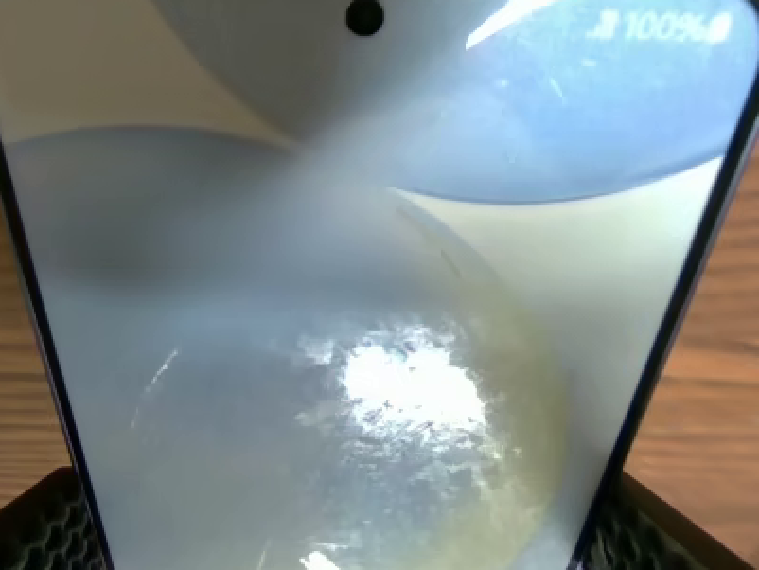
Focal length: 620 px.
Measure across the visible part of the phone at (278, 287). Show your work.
Physical size ≈ 7.3 cm
Edge pixels: (25, 287), (691, 287)
Apparent size = 691 - 25 = 666 px
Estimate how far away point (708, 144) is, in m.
0.059
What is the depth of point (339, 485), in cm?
7.9
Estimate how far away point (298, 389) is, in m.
0.073
